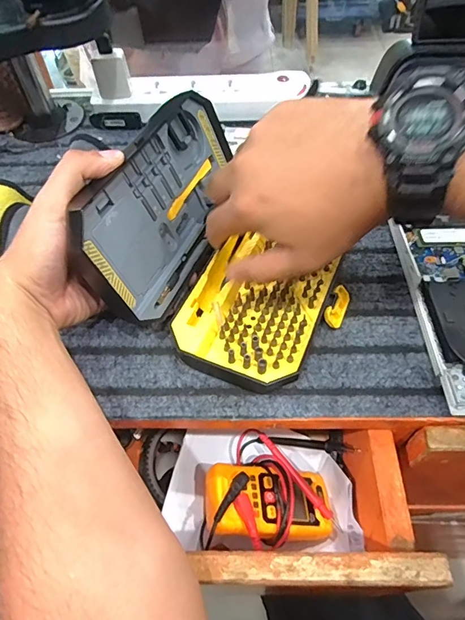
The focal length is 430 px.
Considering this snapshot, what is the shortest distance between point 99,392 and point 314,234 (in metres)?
0.200

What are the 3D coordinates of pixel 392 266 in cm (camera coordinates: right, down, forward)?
(14.5, -3.9, 38.7)

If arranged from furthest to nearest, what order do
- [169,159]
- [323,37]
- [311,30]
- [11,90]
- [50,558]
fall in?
[323,37], [311,30], [11,90], [169,159], [50,558]

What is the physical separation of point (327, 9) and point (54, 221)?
2527 millimetres

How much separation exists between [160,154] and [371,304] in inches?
8.34

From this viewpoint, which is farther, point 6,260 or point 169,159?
point 169,159

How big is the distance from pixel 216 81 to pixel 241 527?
0.486m

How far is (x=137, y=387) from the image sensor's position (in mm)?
327

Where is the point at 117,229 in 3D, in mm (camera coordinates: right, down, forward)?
(-79, -56, 295)

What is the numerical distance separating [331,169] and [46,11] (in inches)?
13.07

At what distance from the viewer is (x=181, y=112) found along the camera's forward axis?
1.115ft

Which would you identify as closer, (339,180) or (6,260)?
(339,180)

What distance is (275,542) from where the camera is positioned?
1.168ft

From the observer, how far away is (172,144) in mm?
336

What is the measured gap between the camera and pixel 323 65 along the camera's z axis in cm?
241.3

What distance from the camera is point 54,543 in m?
0.204

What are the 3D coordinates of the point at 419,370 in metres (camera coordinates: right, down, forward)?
(0.144, 0.047, 0.327)

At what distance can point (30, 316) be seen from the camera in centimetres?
27.2

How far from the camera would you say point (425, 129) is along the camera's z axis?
0.638ft

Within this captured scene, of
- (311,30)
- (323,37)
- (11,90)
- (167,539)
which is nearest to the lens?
(167,539)

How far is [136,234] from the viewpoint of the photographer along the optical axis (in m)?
0.311

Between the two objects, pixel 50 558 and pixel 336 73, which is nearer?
pixel 50 558

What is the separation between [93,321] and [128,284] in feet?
0.254
